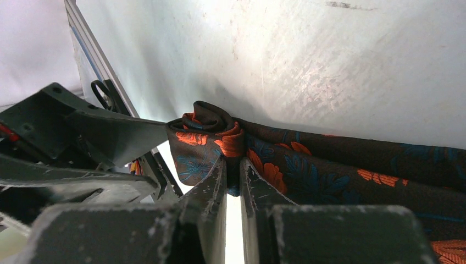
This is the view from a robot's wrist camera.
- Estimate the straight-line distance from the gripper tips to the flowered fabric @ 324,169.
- Approximately 60 millimetres.
